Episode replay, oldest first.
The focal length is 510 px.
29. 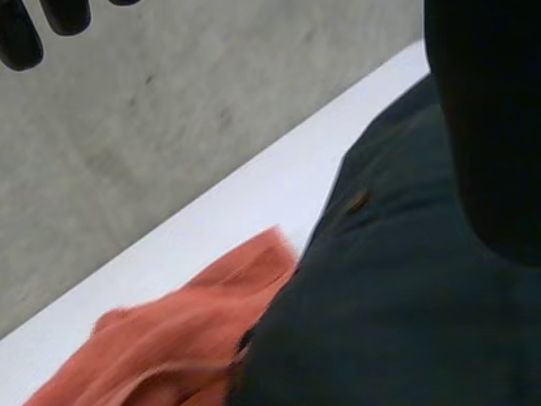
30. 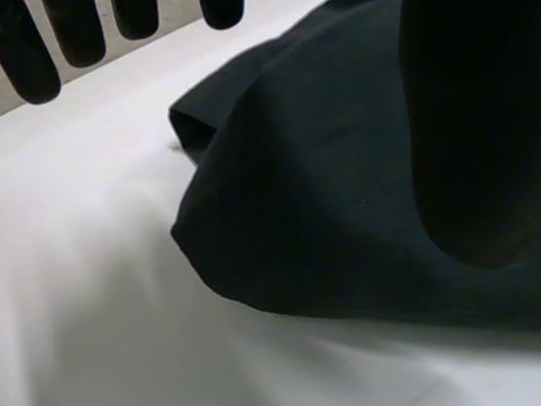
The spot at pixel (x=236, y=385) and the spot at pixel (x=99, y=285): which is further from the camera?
the spot at pixel (x=99, y=285)
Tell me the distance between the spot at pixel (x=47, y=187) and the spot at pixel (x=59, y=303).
~13.0 cm
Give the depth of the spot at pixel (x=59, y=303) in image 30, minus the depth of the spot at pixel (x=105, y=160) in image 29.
-39.3 cm
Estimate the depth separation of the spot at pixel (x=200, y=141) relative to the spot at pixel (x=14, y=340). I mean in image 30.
~9.9 cm
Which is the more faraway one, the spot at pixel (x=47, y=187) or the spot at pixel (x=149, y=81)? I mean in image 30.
the spot at pixel (x=149, y=81)
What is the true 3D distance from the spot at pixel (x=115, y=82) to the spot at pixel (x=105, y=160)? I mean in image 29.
~9.7 cm
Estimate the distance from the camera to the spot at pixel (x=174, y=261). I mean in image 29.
~54.3 cm
